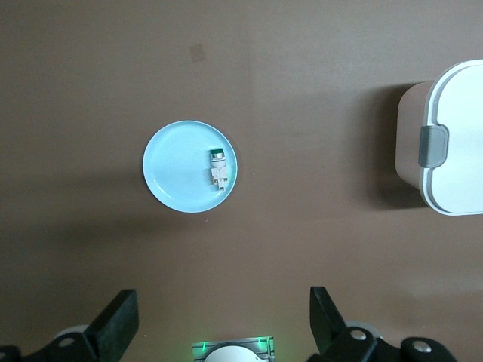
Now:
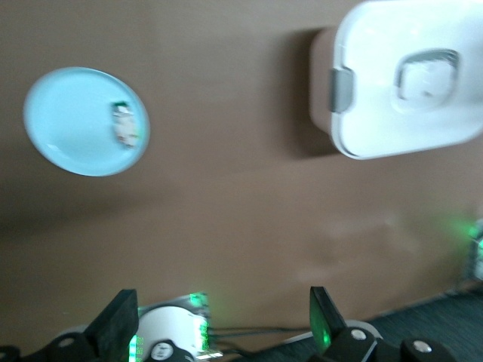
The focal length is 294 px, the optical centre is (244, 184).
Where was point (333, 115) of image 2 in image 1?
[423, 169]
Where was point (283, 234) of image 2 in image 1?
[359, 286]
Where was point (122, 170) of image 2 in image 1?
[211, 209]
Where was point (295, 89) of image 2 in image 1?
[379, 141]
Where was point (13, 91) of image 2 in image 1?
[135, 138]
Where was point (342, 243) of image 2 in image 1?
[425, 305]
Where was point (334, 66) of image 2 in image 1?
[427, 123]
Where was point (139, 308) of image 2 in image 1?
[209, 343]
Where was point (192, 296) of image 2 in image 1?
[259, 339]
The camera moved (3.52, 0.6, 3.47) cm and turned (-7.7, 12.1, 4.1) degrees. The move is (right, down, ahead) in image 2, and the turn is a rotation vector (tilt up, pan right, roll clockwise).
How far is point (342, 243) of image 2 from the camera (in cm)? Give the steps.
In image 1: (425, 305)
Lens distortion: small
Without the rotation = (425, 305) rotated by (7.7, -12.1, -4.1) degrees = (349, 242)
Shift in x = 349 - 342 = 7 px, too small to triangulate
Estimated depth ≈ 77.0 cm
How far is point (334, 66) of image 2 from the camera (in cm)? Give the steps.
In image 1: (427, 123)
Lens distortion: small
Without the rotation = (427, 123) rotated by (7.7, -12.1, -4.1) degrees = (349, 78)
Shift in x = 349 - 334 = 15 px
Pixels from centre = 349 - 244 = 105 px
Depth = (focal length · move right - pixels from centre · move ahead) / shift = (294 · 3.52 - 105 · 3.47) / 15 = (1034.88 - 364.35) / 15 = 670.53 / 15 = 44.7 cm
